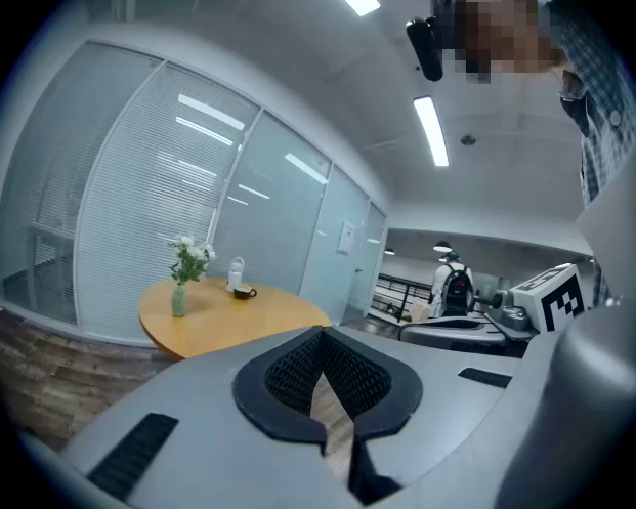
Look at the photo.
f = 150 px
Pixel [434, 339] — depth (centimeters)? ~11.4 centimeters.
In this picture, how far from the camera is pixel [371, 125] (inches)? ~85.7 inches.
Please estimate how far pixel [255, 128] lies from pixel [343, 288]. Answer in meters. ~2.407 meters.
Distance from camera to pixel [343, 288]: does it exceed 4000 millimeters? No.
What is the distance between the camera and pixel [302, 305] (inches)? ~39.3 inches.
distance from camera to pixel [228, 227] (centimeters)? ~119.3 centimeters.
